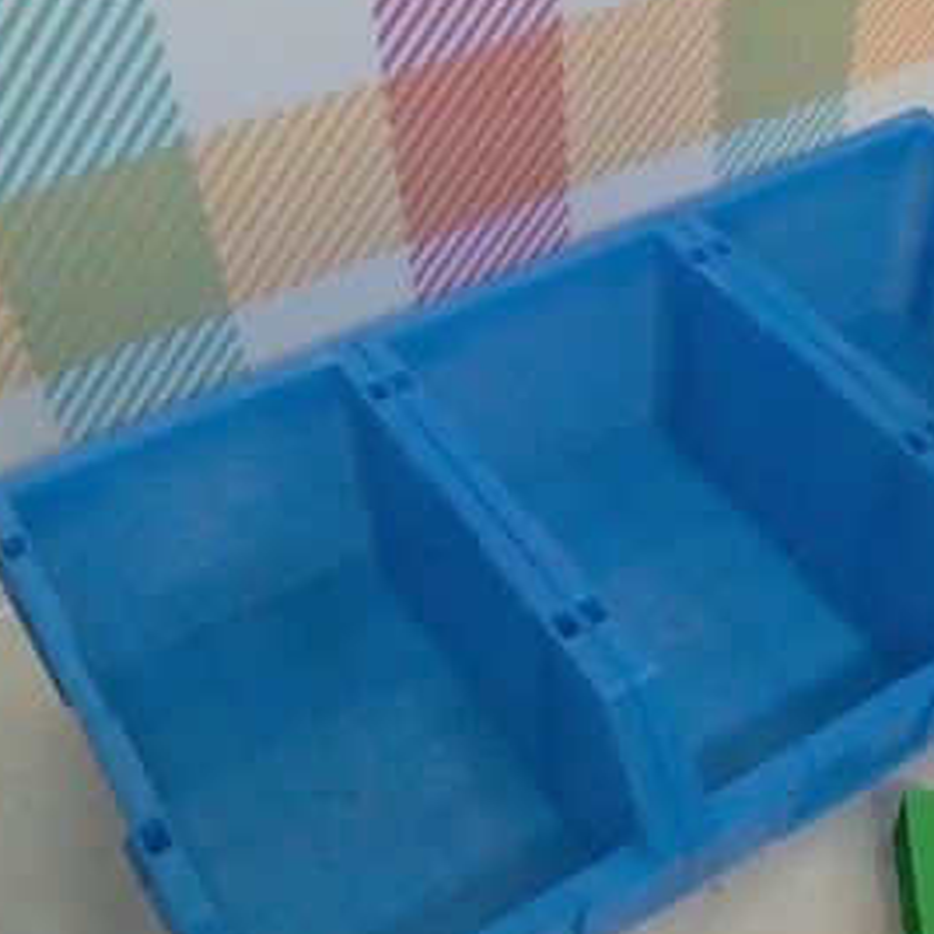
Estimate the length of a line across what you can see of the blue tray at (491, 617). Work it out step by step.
Physical size ≈ 24.8 cm
Edges: (525, 270), (785, 832)
Size in pixels = √((785 − 525)² + (832 − 270)²) = 619 px
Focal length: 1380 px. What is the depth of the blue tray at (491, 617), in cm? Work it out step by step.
Distance from the camera = focal length × physical size ÷ size in pixels = 1380 × 24.8 ÷ 619 = 55.3 cm
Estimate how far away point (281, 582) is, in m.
0.590
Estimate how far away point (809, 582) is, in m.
0.600
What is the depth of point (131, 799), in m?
0.408
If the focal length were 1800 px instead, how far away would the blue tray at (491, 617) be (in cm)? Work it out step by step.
Distance from the camera = focal length × physical size ÷ size in pixels = 1800 × 24.8 ÷ 619 = 72.1 cm
